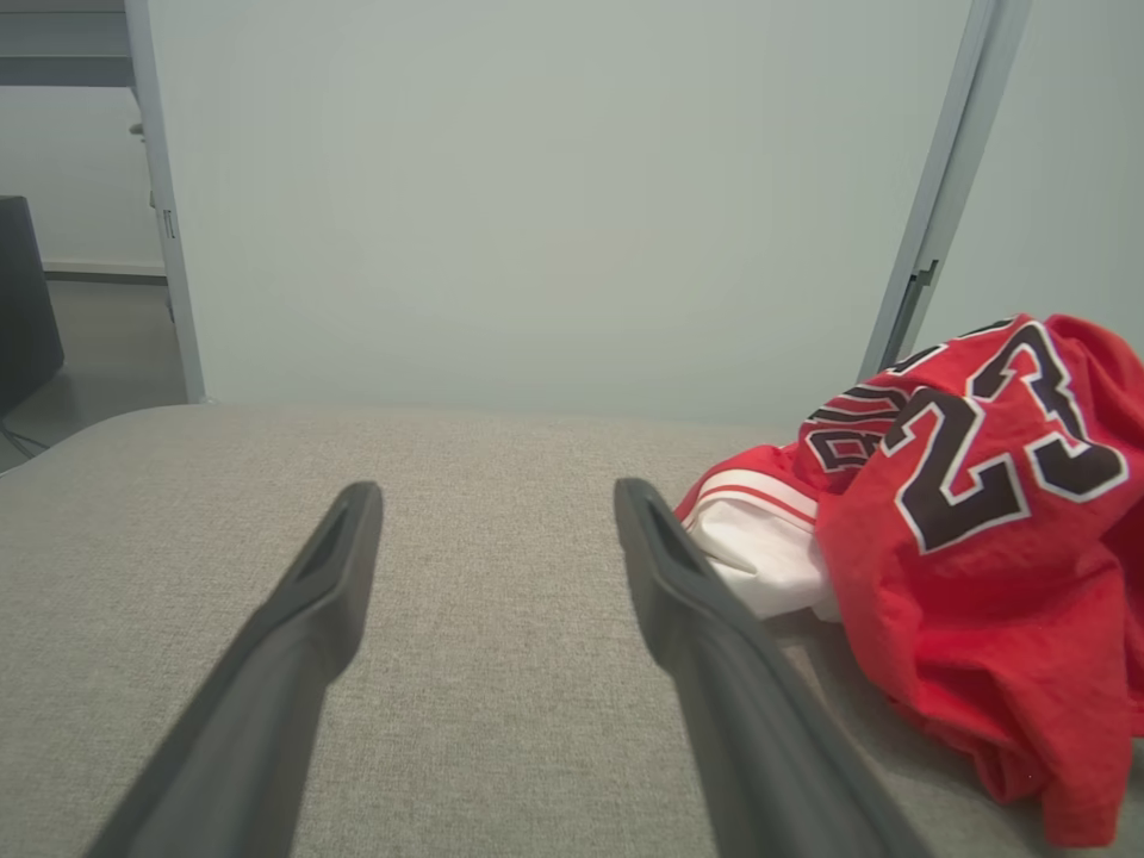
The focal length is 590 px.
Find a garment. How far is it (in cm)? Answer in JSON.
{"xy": [987, 474], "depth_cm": 21.1}
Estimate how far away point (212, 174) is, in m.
0.722
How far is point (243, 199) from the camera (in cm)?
73.5
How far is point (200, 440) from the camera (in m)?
0.461
